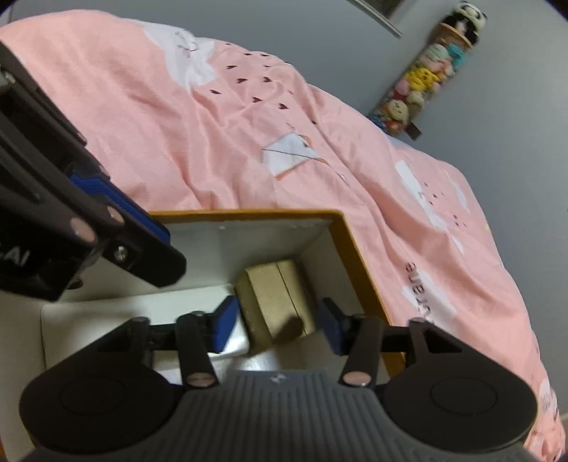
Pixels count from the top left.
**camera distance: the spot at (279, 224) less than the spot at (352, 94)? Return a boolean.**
True

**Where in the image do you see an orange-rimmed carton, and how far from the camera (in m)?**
(358, 270), 0.156 m

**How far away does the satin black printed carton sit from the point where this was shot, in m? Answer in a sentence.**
I don't see any satin black printed carton in this image.

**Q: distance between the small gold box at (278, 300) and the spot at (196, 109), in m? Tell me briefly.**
Roughly 0.227 m in a straight line.

